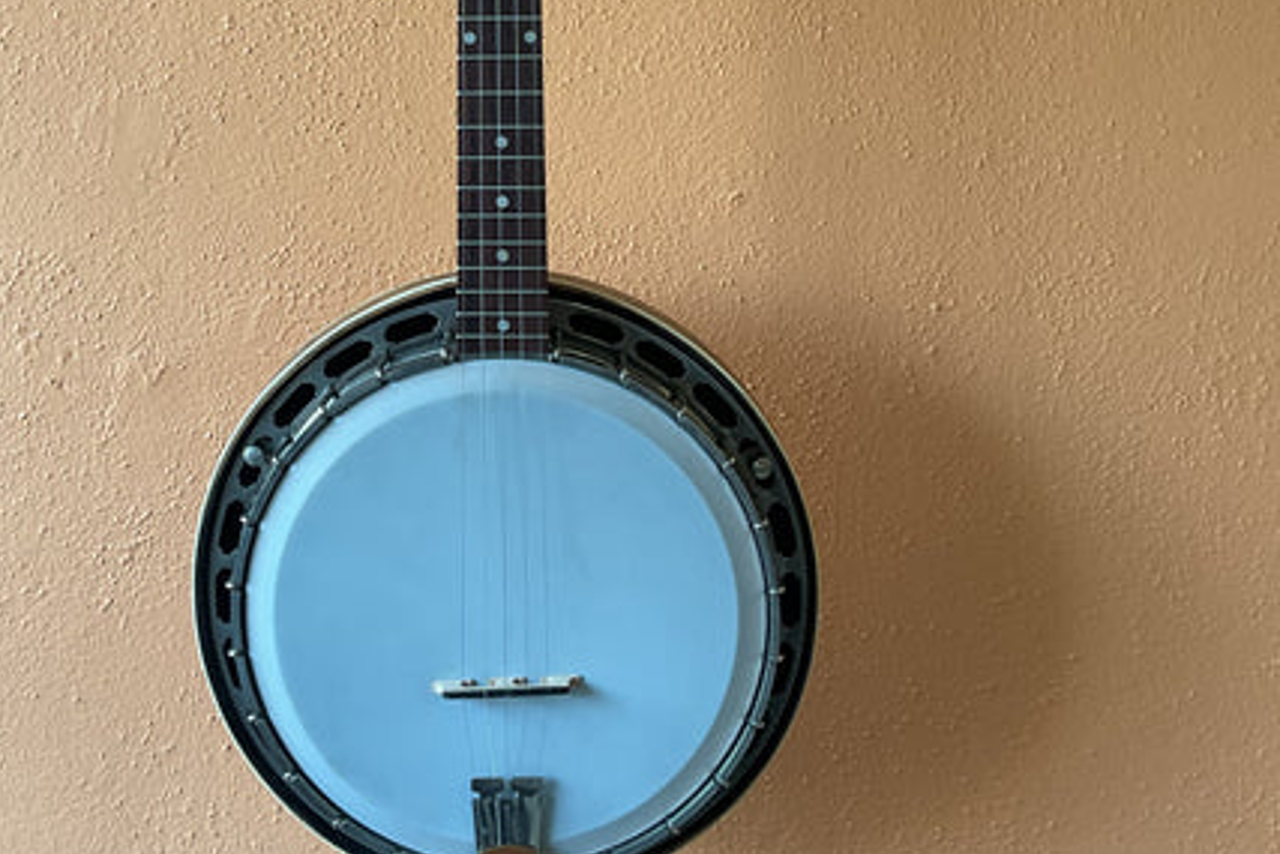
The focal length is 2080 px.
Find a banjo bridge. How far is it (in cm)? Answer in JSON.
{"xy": [508, 687], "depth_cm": 109.6}
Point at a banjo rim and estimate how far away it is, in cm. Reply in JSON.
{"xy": [583, 346], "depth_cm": 109.9}
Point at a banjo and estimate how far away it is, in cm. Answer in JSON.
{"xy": [508, 412], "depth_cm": 107.8}
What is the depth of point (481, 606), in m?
1.10
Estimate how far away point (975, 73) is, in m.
1.22
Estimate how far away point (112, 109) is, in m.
1.23
